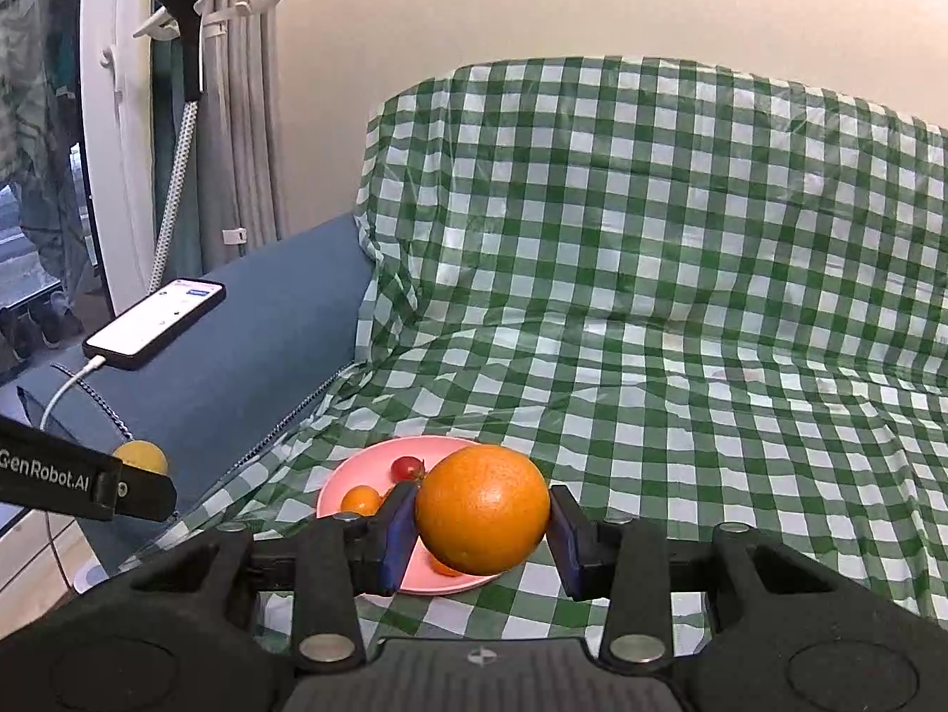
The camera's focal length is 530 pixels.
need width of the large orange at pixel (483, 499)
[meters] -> 0.03
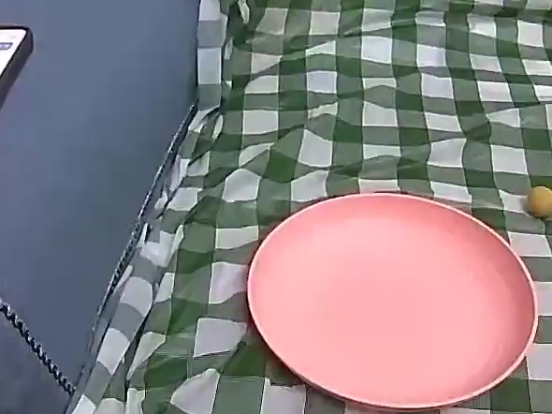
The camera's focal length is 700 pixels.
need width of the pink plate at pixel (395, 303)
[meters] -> 0.20
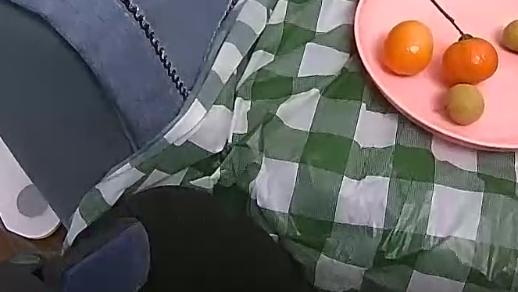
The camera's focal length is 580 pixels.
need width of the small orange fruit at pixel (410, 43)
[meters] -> 0.04
